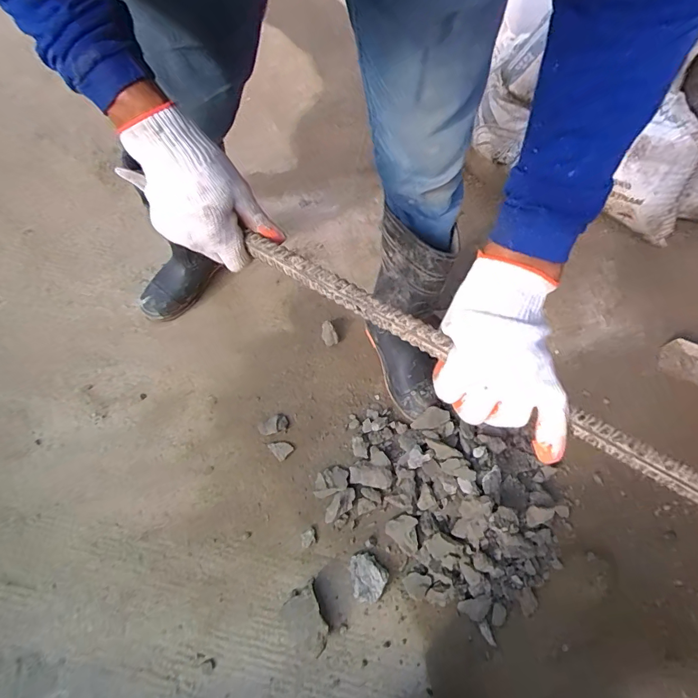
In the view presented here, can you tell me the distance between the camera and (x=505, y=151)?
106.7 cm

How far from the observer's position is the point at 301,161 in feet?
3.966

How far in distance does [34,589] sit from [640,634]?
1097mm

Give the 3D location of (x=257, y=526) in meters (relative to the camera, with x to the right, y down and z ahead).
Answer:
(-0.177, 0.344, 0.806)

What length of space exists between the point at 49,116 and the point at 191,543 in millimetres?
1224

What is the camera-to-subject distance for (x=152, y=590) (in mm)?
751

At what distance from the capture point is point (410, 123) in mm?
516

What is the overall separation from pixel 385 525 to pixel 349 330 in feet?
1.411

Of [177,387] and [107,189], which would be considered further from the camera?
[107,189]

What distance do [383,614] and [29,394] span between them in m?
0.851

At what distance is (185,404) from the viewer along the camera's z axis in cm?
89.6

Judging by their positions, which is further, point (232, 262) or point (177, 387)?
point (177, 387)

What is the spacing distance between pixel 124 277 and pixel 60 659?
0.758 metres

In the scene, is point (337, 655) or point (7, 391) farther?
point (7, 391)

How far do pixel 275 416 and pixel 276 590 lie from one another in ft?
1.060

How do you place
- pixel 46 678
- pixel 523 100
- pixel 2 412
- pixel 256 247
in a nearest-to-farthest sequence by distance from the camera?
1. pixel 256 247
2. pixel 46 678
3. pixel 2 412
4. pixel 523 100

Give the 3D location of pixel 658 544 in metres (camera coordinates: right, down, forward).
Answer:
(0.613, 0.389, 0.827)

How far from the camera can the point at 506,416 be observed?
1.150ft

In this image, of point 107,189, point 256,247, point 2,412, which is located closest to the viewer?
point 256,247

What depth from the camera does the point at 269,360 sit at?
942 mm

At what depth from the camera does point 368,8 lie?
0.470m

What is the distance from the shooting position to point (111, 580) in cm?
74.3

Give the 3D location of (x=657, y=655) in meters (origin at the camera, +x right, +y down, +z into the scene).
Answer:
(0.557, 0.554, 0.753)
